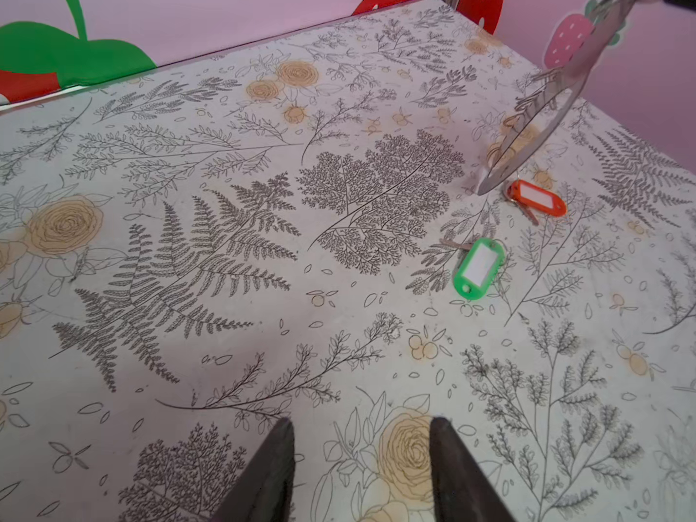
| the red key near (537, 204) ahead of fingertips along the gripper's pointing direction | 0.186 meters |
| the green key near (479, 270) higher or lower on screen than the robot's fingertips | higher |
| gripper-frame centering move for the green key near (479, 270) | 0.081 meters right, then 0.025 meters down |
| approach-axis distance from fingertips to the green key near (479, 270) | 0.130 meters |
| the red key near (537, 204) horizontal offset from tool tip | 0.143 meters right |
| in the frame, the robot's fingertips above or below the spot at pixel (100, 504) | above |
